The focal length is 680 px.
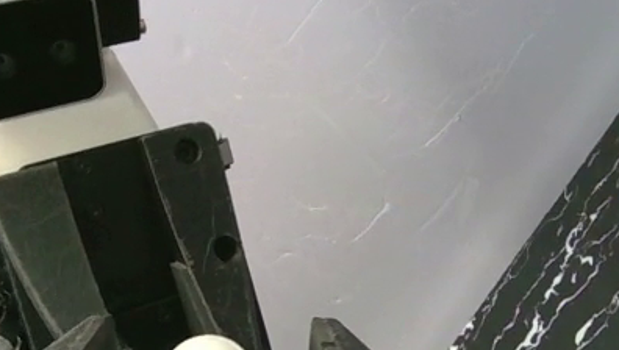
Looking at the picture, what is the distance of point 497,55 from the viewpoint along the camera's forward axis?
0.761 metres

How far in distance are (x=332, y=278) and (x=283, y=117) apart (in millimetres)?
190

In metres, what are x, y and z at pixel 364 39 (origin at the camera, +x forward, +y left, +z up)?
(0.722, -0.054, 0.136)

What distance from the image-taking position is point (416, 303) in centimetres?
79.7

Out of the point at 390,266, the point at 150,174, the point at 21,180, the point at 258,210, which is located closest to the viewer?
the point at 21,180

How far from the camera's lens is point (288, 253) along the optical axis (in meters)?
0.746

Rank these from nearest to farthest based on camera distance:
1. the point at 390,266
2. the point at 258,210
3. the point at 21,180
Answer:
1. the point at 21,180
2. the point at 258,210
3. the point at 390,266

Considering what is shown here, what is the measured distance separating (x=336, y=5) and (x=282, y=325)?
0.349 meters

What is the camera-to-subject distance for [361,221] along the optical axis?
760 mm

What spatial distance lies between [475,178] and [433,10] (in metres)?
0.189

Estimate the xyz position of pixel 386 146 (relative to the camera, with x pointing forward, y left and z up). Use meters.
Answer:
(0.750, -0.081, 0.029)

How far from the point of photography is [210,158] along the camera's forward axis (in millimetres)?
204

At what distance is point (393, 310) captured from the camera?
791 millimetres

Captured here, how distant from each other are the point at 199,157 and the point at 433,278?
62.9 centimetres

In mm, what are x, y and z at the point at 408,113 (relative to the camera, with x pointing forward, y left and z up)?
(749, -103, 64)

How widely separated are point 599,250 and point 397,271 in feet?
0.704

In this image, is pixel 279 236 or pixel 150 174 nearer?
pixel 150 174

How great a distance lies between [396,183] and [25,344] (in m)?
0.535

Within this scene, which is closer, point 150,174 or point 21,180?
point 21,180

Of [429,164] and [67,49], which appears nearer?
[67,49]

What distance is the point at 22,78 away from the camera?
20.3 centimetres

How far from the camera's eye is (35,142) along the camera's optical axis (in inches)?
8.26

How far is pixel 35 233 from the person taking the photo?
0.595ft
